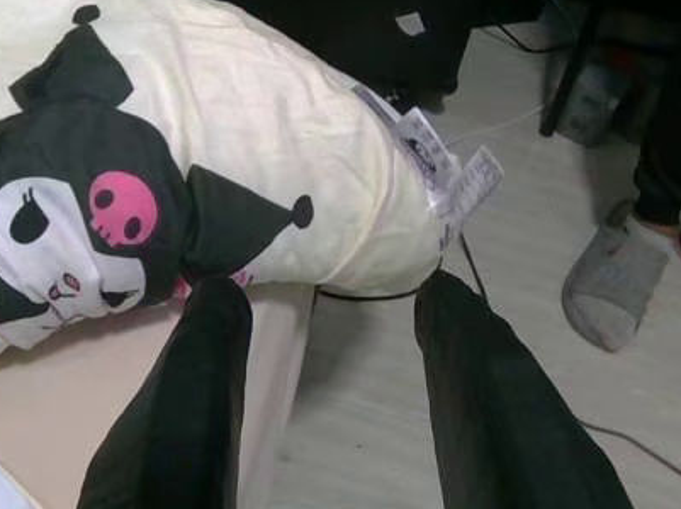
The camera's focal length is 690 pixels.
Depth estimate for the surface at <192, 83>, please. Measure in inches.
Roughly 15.6 in.
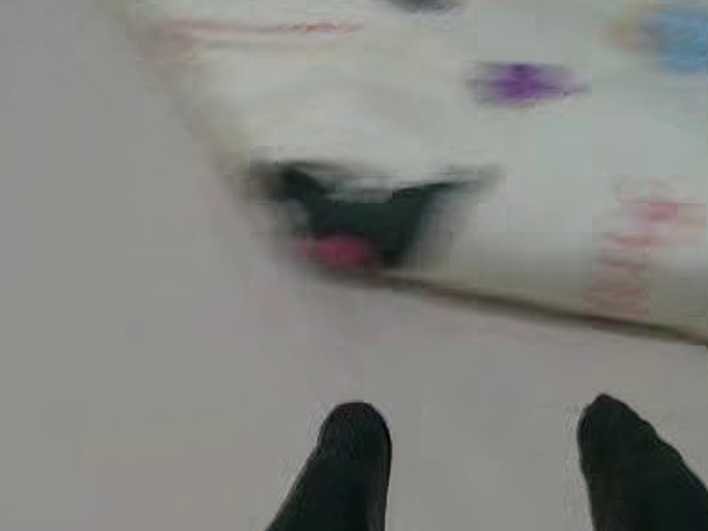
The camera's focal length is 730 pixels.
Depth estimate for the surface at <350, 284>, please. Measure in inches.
Roughly 19.7 in.
